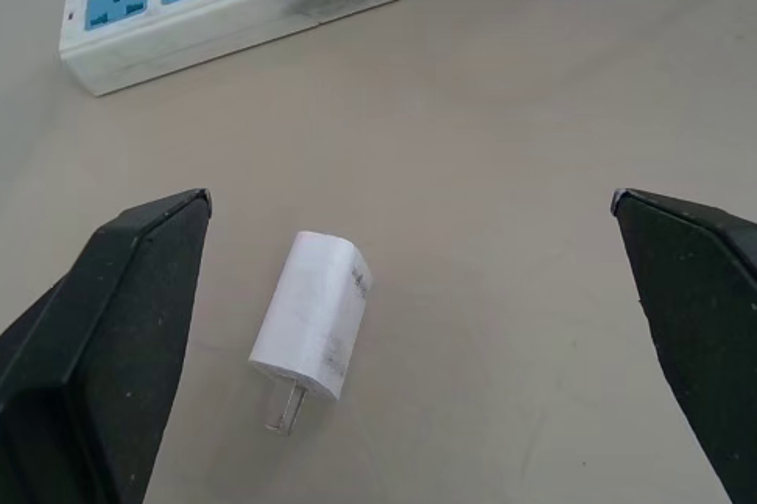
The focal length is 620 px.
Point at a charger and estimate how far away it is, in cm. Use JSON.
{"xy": [313, 311], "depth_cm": 18.8}
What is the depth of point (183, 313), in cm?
8.9
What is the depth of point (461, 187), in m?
0.239
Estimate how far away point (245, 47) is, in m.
0.312
